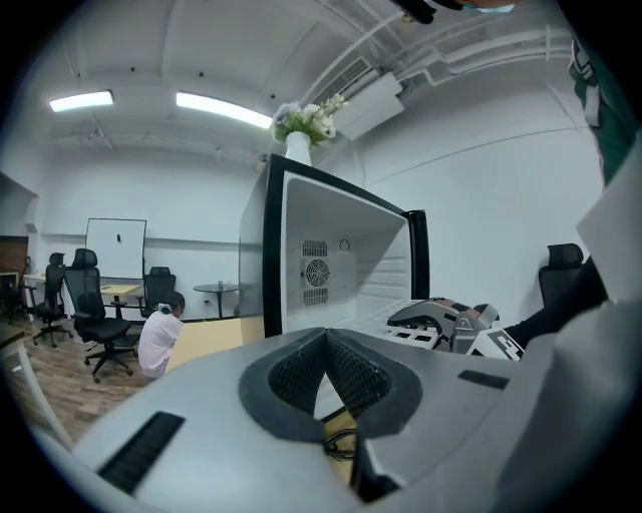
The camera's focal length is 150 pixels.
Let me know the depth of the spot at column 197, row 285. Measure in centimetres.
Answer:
around 216 centimetres
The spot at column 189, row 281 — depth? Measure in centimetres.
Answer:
around 209 centimetres
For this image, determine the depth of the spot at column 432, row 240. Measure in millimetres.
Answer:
around 1327 millimetres
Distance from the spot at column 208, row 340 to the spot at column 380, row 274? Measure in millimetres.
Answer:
around 760 millimetres
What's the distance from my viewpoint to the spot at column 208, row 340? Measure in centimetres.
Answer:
around 52 centimetres
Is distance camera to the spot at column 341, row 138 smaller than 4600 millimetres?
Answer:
yes
